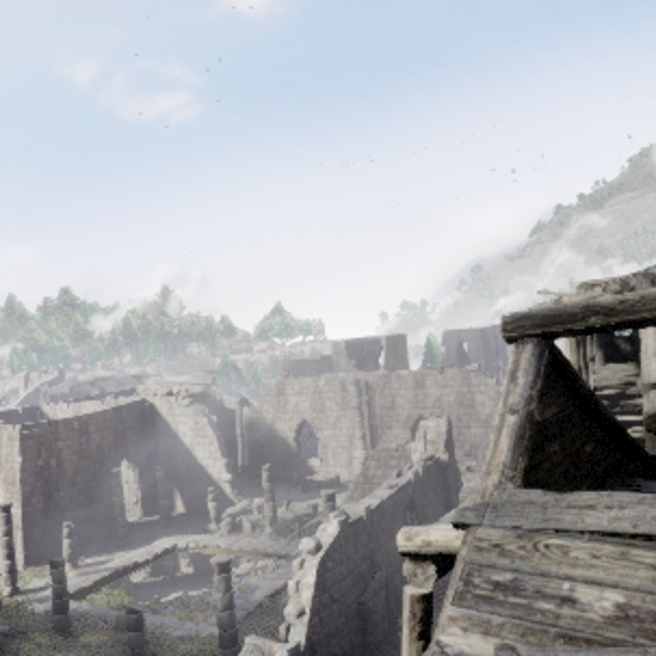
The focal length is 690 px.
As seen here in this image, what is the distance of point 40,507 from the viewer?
3320 centimetres

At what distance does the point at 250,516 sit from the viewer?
121 ft

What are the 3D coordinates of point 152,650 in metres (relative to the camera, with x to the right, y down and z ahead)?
(-5.44, 9.91, 20.75)

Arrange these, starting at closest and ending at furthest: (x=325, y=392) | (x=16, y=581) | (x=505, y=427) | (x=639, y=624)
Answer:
(x=639, y=624) → (x=505, y=427) → (x=16, y=581) → (x=325, y=392)

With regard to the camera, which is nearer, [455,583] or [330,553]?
[455,583]

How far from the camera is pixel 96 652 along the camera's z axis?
20.4 m

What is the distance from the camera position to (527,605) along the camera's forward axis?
6120mm

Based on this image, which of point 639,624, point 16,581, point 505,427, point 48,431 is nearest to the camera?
point 639,624

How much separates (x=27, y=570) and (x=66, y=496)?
4.24 m

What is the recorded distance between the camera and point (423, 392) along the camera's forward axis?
44.4 m

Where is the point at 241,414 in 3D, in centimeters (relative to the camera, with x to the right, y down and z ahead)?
(-659, 650, 5017)

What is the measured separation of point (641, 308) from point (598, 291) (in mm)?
13648

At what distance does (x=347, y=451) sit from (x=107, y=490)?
53.3 ft

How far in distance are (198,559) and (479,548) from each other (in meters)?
28.5

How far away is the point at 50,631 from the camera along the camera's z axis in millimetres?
23130

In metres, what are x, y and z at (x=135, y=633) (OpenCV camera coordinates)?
(-5.99, 9.42, 20.78)

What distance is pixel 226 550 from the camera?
32.4 metres

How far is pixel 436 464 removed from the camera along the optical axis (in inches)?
1087

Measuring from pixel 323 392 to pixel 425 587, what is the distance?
36.6 m

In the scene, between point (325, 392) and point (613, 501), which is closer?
point (613, 501)

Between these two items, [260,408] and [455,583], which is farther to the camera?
[260,408]

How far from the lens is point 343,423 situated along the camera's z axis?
46806mm

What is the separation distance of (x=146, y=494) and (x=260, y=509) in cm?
795
